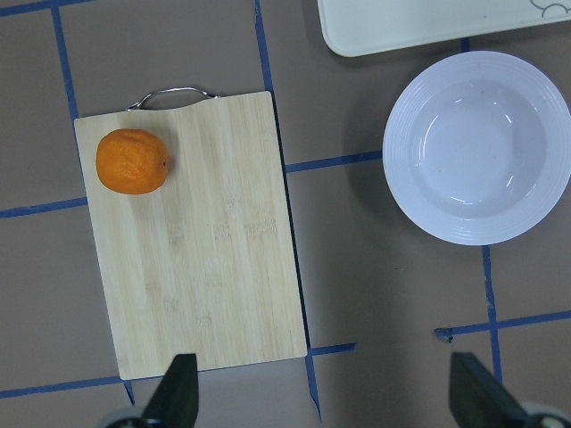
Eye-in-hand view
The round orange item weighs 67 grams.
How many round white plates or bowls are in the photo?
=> One
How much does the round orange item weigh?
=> The round orange item weighs 67 grams.
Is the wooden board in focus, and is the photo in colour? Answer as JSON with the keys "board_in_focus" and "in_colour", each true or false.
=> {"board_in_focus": true, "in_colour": true}
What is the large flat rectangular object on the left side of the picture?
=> A wooden cutting board
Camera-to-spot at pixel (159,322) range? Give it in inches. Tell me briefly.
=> Somewhere near 20.6 inches.
